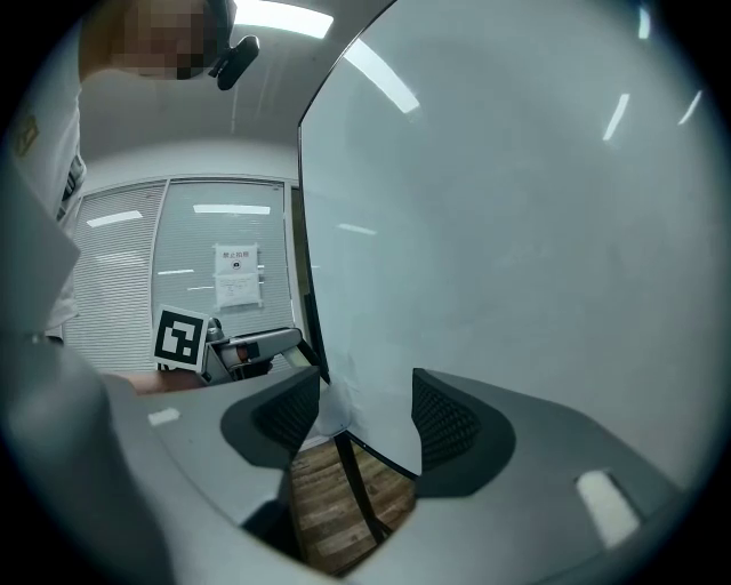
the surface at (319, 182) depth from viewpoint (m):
0.311
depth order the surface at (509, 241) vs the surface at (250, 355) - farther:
surface at (250, 355)
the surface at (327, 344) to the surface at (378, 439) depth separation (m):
0.098
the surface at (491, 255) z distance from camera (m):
0.112
